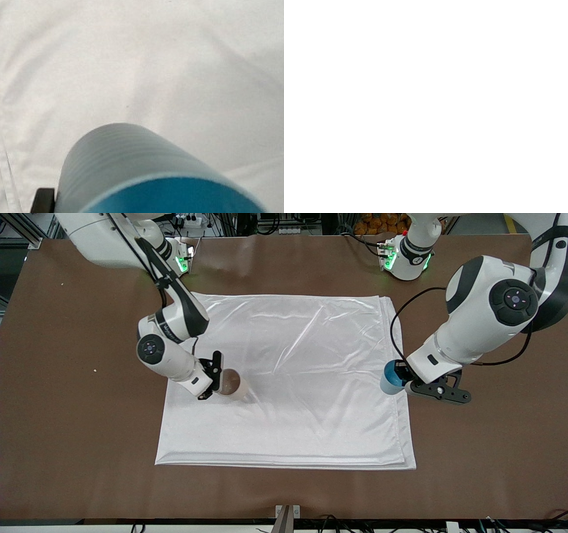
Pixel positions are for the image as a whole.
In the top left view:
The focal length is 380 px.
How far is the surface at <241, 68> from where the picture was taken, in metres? 0.510 metres
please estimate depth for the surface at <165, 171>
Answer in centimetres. 12.7 centimetres
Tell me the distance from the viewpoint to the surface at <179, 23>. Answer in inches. 19.1 inches
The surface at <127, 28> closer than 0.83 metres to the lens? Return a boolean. True
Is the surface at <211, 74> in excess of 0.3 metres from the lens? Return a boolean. True
